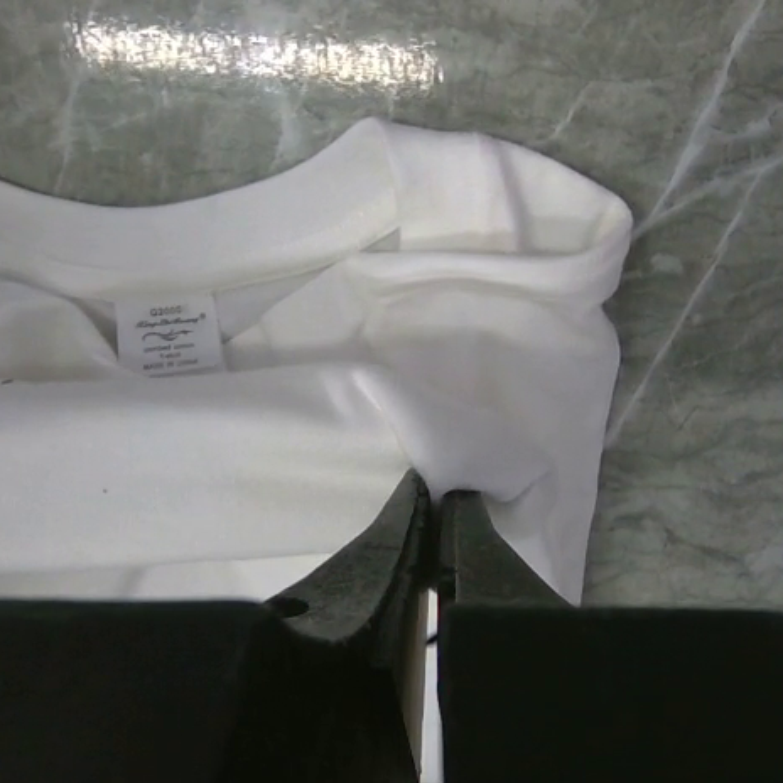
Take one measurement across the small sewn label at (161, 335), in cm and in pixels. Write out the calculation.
Real size ≈ 3.0 cm
Edge pixels: (119, 339), (218, 332)
Apparent size = √((218 − 119)² + (339 − 332)²) = 99 px
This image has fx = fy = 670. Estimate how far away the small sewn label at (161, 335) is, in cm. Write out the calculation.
Distance = focal length × real size ÷ apparent size = 670 × 3.0 ÷ 99 = 20.3 cm
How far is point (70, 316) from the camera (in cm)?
19.8
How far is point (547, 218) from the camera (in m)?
0.17
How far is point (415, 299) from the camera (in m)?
0.18
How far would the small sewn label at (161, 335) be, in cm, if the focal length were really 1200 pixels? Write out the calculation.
Distance = focal length × real size ÷ apparent size = 1200 × 3.0 ÷ 99 = 36.4 cm
